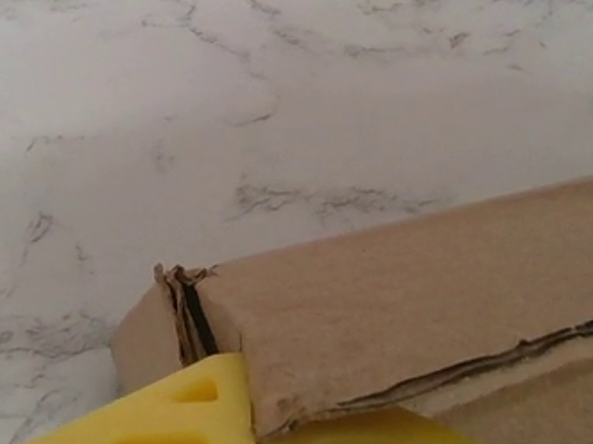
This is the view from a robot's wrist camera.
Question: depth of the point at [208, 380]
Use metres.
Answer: About 0.084 m

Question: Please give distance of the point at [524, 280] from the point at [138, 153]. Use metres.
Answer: About 0.216 m

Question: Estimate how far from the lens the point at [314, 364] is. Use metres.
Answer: About 0.084 m

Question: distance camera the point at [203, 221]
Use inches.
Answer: About 11.5 in

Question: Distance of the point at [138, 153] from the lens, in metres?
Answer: About 0.295 m

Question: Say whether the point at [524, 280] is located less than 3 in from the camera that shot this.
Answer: No

